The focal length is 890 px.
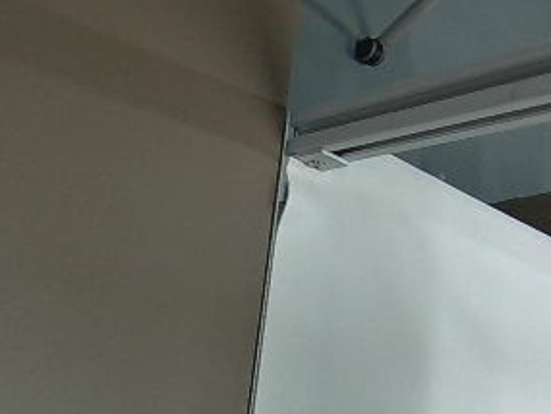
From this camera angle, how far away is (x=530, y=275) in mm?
736

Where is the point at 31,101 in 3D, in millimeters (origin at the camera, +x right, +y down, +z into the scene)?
(-117, -51, 426)

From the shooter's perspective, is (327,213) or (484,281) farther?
(484,281)

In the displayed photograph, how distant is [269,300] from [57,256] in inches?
5.78

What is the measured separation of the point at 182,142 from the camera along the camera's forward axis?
48.8 centimetres

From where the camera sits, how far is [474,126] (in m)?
0.476

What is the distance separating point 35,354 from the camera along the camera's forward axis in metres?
0.409

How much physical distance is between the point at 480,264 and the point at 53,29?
1.261ft

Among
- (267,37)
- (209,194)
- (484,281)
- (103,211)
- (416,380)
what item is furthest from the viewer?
(484,281)

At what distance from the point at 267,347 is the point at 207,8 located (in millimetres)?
197

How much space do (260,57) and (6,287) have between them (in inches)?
8.53

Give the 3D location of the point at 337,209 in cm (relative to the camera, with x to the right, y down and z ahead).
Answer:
(3.9, 0.2, 57.6)

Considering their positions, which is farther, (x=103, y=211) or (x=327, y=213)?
(x=327, y=213)

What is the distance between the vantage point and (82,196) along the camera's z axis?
0.438 m

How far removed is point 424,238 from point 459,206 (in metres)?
0.052

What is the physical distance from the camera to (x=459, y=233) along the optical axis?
67.2 cm

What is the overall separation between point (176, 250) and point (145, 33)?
4.59 inches

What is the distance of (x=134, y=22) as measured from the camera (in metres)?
0.475

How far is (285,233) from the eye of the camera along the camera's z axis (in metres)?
0.541

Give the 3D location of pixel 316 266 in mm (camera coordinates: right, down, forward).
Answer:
(25, 37, 558)

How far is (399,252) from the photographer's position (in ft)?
2.028

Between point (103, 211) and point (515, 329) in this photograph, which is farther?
point (515, 329)

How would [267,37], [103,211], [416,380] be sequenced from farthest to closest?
[416,380] > [267,37] > [103,211]
